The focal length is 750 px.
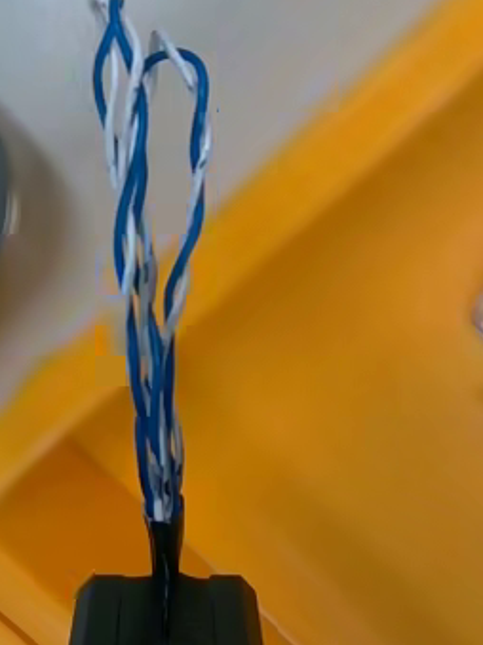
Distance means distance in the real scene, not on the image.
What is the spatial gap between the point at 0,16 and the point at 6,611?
177 mm

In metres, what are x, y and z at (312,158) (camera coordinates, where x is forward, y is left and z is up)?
(0.174, -0.016, 0.038)

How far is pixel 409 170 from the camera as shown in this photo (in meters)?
0.238

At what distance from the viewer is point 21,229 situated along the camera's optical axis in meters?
0.245

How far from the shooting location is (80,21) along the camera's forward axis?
222mm

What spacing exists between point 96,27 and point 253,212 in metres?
0.093

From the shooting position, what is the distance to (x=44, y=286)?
0.252 metres

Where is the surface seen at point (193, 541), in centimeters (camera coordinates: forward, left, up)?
(28.5, 1.8, -7.9)

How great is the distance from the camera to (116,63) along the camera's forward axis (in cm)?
21.7

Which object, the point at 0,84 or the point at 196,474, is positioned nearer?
the point at 0,84

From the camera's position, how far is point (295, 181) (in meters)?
0.175

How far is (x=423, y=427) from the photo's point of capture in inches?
10.58

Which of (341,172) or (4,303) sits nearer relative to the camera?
(341,172)

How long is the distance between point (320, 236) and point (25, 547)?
0.424 ft

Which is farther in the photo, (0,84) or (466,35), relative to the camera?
(0,84)

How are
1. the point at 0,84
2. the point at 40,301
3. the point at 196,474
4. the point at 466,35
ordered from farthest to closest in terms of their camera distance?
the point at 196,474, the point at 40,301, the point at 0,84, the point at 466,35

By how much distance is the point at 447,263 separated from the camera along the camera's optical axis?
0.815 feet

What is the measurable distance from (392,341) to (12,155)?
14.0cm

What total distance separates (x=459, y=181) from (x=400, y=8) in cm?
5.7

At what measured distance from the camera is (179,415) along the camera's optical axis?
267mm

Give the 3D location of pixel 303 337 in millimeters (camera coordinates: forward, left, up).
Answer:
(257, -20, -5)

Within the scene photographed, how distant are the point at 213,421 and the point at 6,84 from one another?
5.26 inches

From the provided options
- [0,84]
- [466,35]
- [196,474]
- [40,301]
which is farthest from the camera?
[196,474]
